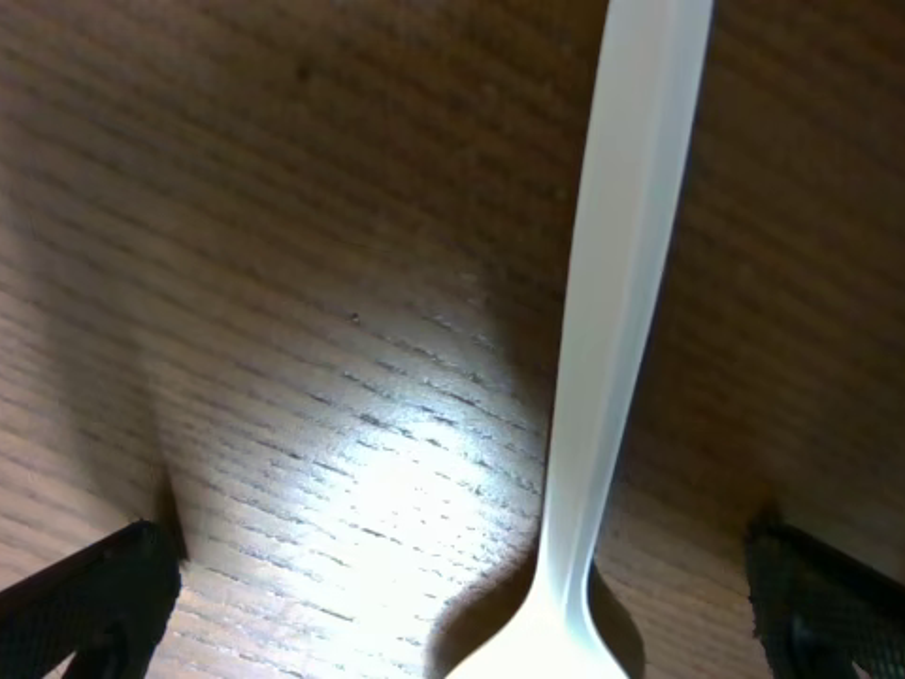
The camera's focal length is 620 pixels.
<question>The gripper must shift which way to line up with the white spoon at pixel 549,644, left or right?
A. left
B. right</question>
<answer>B</answer>
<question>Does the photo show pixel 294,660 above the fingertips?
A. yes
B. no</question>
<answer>B</answer>
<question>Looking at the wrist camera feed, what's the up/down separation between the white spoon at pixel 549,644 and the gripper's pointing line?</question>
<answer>1.5 cm down</answer>
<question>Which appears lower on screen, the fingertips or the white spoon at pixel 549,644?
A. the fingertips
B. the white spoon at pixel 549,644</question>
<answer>B</answer>
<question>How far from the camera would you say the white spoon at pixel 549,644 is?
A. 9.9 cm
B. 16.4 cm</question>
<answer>A</answer>
